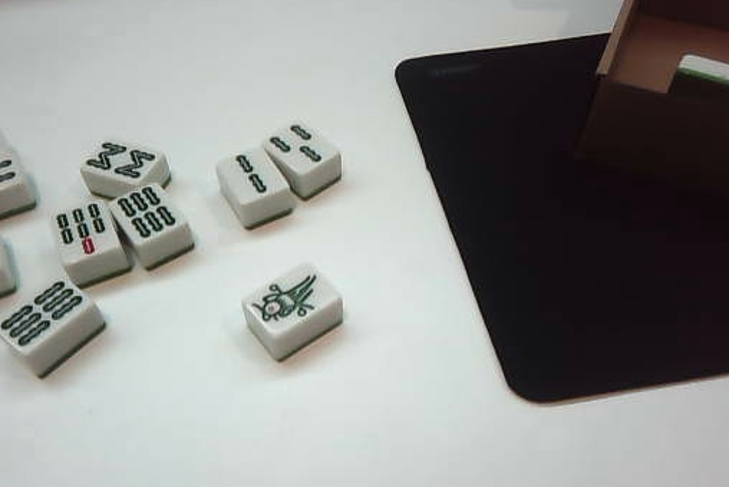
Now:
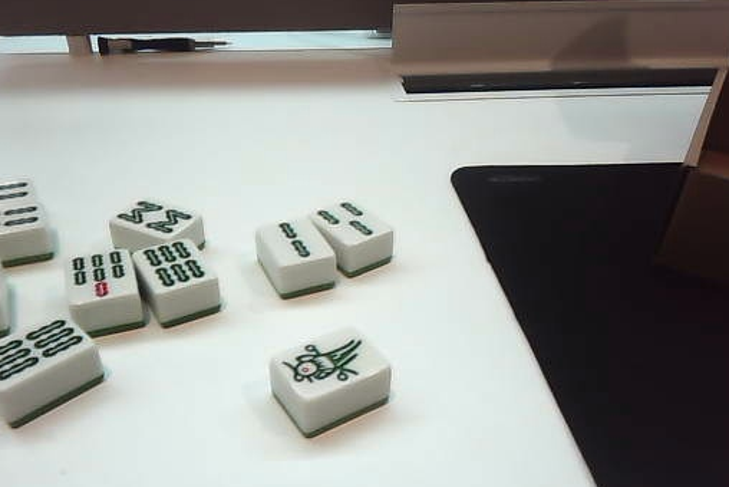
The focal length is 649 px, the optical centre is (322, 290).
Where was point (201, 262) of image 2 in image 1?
[171, 207]
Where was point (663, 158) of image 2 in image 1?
[595, 29]
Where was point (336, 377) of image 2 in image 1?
[297, 313]
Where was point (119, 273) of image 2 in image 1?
[100, 227]
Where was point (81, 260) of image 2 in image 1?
[64, 217]
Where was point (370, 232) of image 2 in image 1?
[319, 157]
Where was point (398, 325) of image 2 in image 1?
[348, 246]
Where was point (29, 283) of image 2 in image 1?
[21, 237]
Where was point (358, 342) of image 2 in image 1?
[313, 278]
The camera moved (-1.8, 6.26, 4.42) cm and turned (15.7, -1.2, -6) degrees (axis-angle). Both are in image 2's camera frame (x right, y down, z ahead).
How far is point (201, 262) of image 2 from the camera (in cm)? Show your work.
In image 1: (171, 207)
Lens distortion: small
With the camera's turn undone = (171, 207) rotated by (-15.7, 1.2, 6) degrees = (185, 371)
Parallax in y = 371 - 262 = 109 px
Pixels from centre = 371 - 290 = 81 px
Depth = (focal length · move down - pixels from centre · move ahead) / parallax = (649 · 6.26 - 81 · 4.42) / 109 = (4062.74 - 358.02) / 109 = 3704.72 / 109 = 34.0 cm
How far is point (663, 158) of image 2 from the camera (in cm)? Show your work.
In image 1: (595, 29)
Lens distortion: small
With the camera's turn undone = (595, 29) rotated by (-15.7, 1.2, 6) degrees = (609, 246)
Parallax in y = 246 - 158 = 88 px
Pixels from centre = 246 - 290 = -44 px
Depth = (focal length · move down - pixels from centre · move ahead) / parallax = (649 · 6.26 - (-44) · 4.42) / 88 = (4062.74 - (-194.48)) / 88 = 4257.22 / 88 = 48.4 cm
